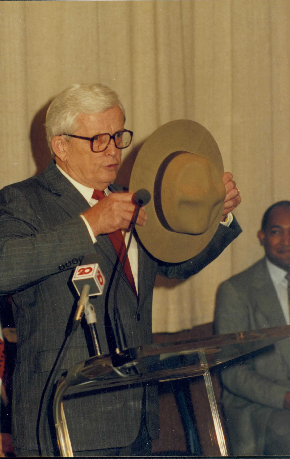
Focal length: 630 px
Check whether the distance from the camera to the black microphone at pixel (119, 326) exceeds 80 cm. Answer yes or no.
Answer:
yes
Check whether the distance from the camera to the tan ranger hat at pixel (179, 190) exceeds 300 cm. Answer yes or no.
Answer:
no
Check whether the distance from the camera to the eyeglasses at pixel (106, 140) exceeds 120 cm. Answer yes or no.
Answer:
yes
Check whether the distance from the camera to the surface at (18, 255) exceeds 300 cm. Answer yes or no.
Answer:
no
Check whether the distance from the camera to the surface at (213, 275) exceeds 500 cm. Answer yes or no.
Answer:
no
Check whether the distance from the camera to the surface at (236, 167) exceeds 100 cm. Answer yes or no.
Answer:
yes
